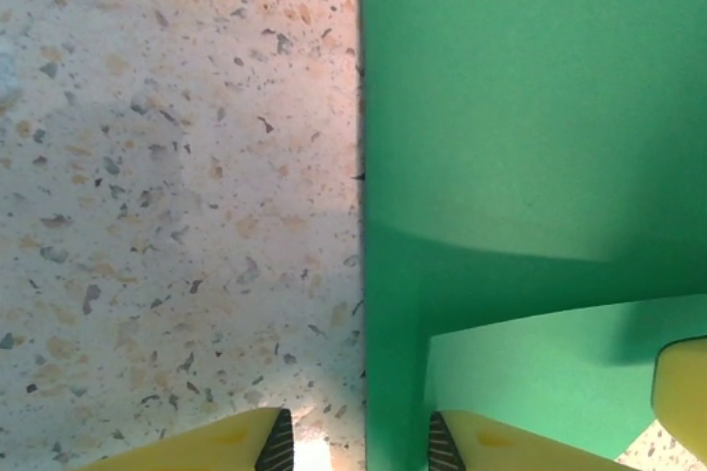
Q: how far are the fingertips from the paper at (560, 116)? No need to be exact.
Approximately 8 centimeters
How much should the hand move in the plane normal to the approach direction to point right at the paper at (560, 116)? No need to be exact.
Right by 5 centimeters and up by 4 centimeters
